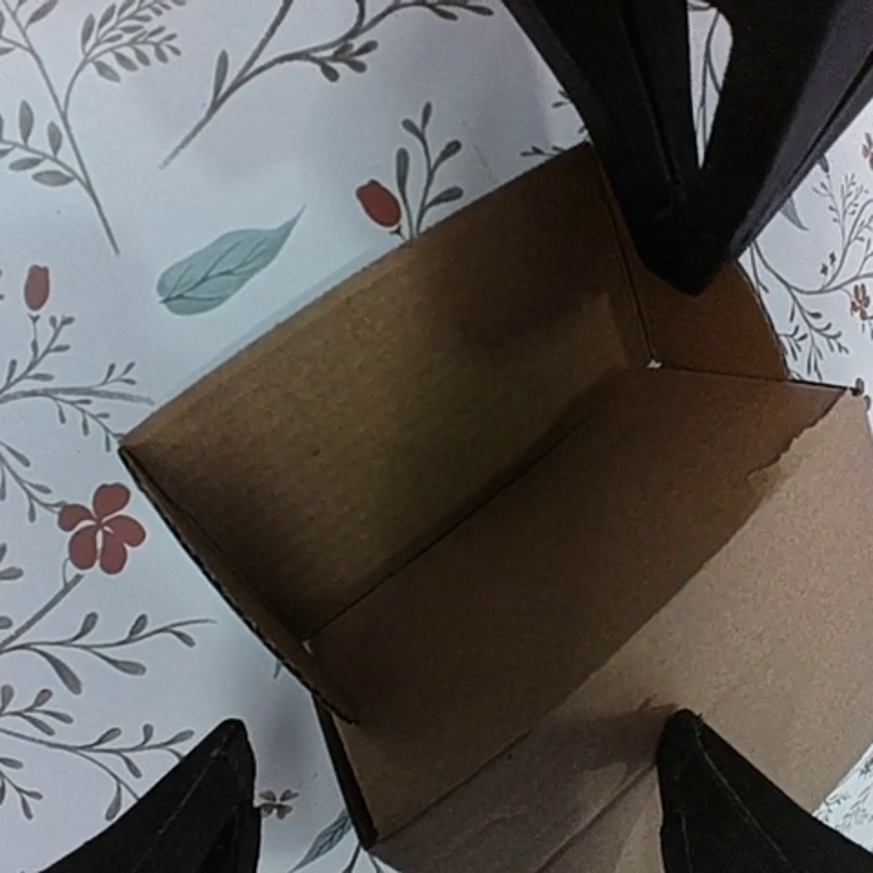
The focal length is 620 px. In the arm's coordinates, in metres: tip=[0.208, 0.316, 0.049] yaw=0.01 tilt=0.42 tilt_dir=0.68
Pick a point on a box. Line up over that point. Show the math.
Box: at (521, 495)
Going straight down, the gripper lands at: (456, 752)
Gap right in the image ≈ 0.027 m
Gap up in the image ≈ 0.034 m
Image right, in the arm's axes = (cos(yaw), sin(yaw)) = (cos(0.01), sin(0.01)) = (1.000, 0.010)
Image up, in the arm's axes = (-sin(yaw), cos(yaw)) = (-0.010, 1.000)
Move = gap right * image right + gap up * image up = 0.027 * (1.000, 0.010) + 0.034 * (-0.010, 1.000) = (0.027, 0.034) m
Goal = tip + move = (0.208, 0.316) + (0.027, 0.034) = (0.235, 0.350) m
Length of the move = sqrt(0.027^2 + 0.034^2) = 0.043 m
Lined up before moving (within 0.02 m)? 0.043 >= 0.02, so no
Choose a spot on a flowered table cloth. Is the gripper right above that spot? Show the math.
Flowered table cloth: at (137, 180)
Going straight down, the gripper lands at: (456, 752)
Gap right in the image ≈ -0.046 m
Gap up in the image ≈ 0.099 m
Image right, in the arm's axes = (cos(yaw), sin(yaw)) = (cos(0.01), sin(0.01)) = (1.000, 0.010)
Image up, in the arm's axes = (-sin(yaw), cos(yaw)) = (-0.010, 1.000)
Move = gap right * image right + gap up * image up = -0.046 * (1.000, 0.010) + 0.099 * (-0.010, 1.000) = (-0.047, 0.099) m
Goal = tip + move = (0.208, 0.316) + (-0.047, 0.099) = (0.161, 0.415) m
Length of the move = sqrt((-0.047)^2 + 0.099^2) = 0.110 m
Lined up (within 0.02 m)? 0.110 >= 0.02, so no
